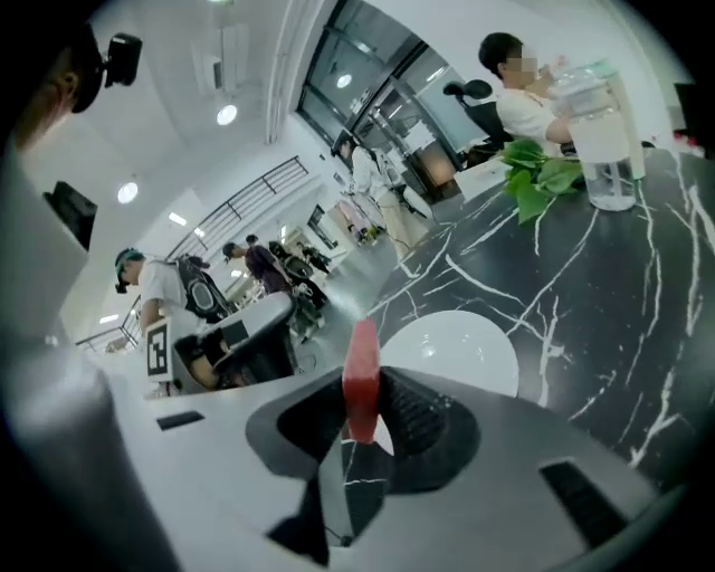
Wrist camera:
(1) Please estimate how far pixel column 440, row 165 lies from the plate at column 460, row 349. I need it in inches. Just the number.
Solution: 147.8
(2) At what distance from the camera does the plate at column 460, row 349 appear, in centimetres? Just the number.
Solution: 14.4
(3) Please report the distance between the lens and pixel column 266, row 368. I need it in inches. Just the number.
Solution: 6.1
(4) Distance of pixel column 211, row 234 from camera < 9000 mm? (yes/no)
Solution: Yes.
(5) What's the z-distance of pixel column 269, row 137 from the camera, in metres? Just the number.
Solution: 3.890
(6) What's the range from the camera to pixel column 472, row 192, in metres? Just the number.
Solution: 2.050
